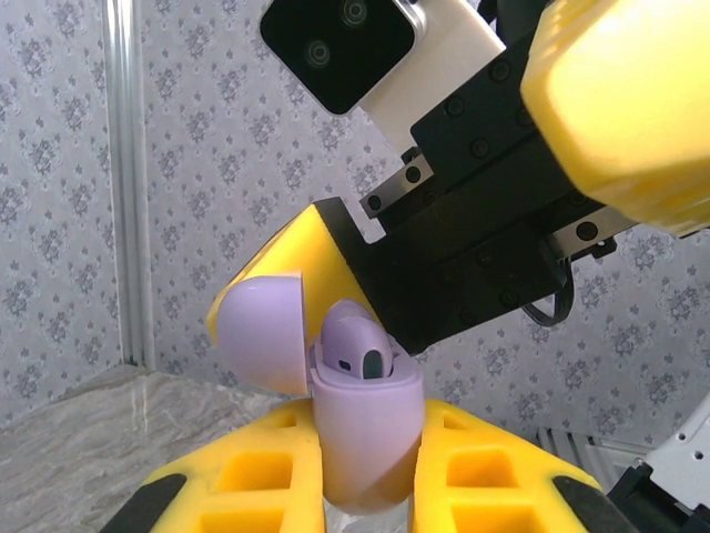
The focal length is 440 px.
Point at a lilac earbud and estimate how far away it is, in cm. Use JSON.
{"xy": [356, 344], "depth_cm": 7.5}
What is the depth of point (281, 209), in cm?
71.5
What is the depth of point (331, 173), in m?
0.683
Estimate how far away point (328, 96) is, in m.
0.153
